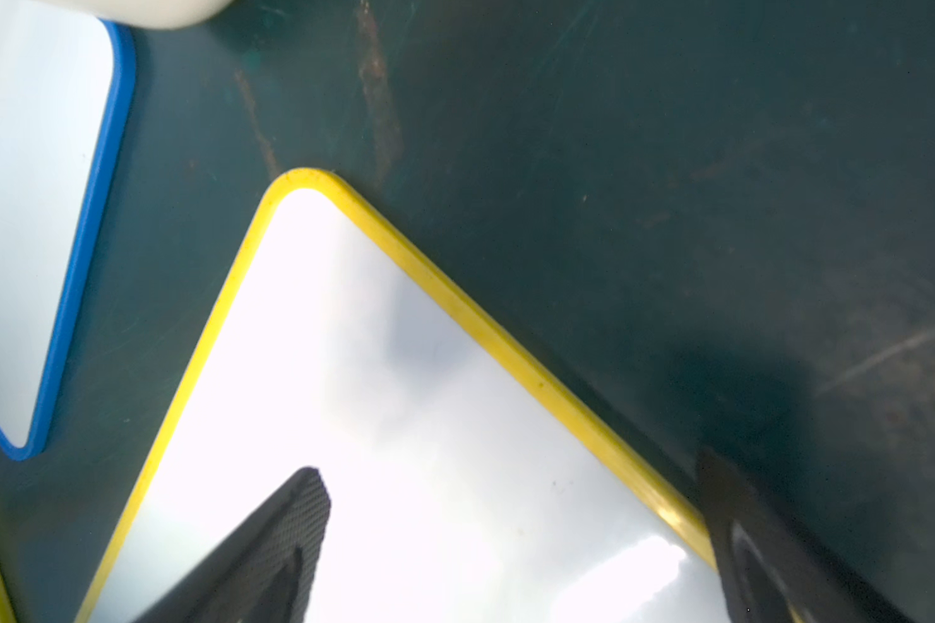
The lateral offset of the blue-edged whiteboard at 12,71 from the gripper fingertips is 23.0 cm left.
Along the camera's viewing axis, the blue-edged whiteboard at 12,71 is 19.7 cm out.
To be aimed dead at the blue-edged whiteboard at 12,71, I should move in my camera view up.
